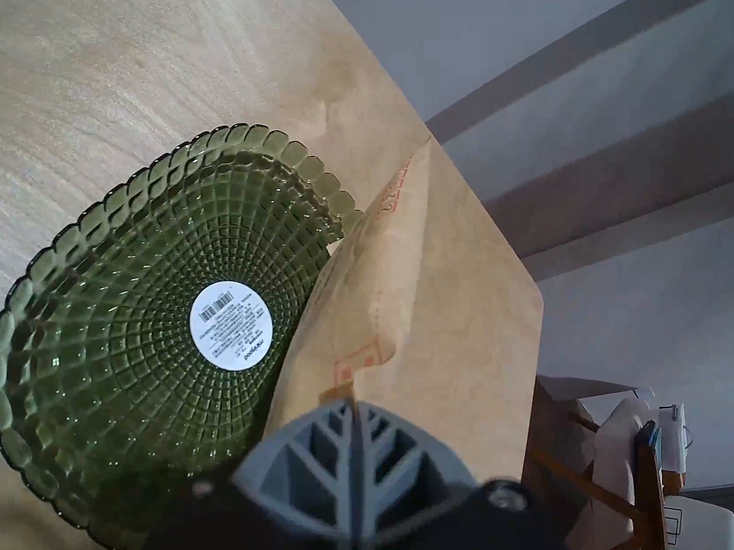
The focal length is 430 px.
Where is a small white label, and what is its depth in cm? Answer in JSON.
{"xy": [233, 328], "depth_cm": 21.0}
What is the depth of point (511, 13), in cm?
107.0
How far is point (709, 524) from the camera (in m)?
1.53
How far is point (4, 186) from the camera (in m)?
0.16
